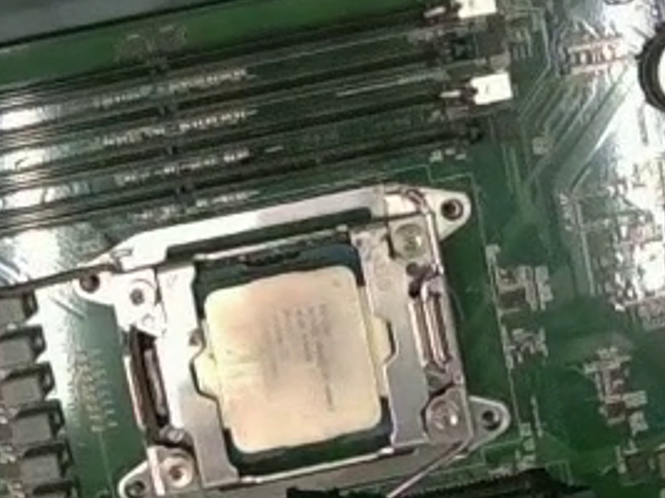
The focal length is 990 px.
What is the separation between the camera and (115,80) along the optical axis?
0.810 feet

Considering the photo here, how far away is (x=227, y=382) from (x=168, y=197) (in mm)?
49

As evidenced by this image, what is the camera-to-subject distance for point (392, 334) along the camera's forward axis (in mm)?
255

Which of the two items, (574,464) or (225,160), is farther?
(574,464)

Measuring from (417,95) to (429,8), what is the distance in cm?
2.2

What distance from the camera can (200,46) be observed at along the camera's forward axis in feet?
0.810

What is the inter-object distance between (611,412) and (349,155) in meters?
0.098

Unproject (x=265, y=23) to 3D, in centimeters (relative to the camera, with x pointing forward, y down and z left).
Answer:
(24.7, -5.7, 1.7)

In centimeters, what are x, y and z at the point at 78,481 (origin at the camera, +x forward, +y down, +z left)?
(26.4, 6.1, 6.7)

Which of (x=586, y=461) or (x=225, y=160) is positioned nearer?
(x=225, y=160)

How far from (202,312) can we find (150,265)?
0.018 meters

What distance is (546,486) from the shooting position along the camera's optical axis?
264 mm

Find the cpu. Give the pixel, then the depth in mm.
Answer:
[290, 352], 253 mm

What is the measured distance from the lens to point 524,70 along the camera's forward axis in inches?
9.98

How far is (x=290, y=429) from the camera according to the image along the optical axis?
0.842 ft

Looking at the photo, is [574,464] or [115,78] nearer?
[115,78]

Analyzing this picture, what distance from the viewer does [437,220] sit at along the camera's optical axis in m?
0.257

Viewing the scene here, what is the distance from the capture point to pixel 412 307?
25.5 centimetres
